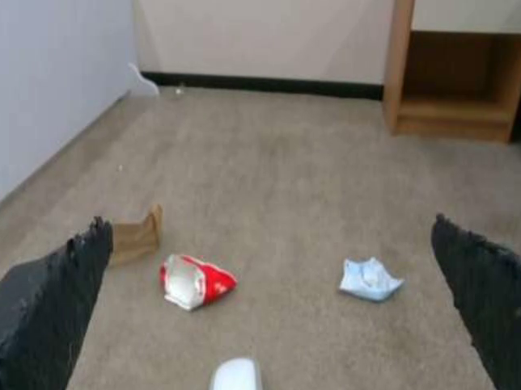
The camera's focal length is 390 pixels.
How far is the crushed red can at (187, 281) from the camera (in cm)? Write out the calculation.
Real size ~ 13.5 cm
Opposite edges: (161, 268), (219, 297)
Size in the image = sqrt((219 - 161)**2 + (297 - 268)**2) = 65 px
Depth = focal length * real size / size in the image = 390 * 13.5 / 65 = 81.0 cm
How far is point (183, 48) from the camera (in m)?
1.767
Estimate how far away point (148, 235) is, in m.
0.923
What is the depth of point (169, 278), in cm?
83.6
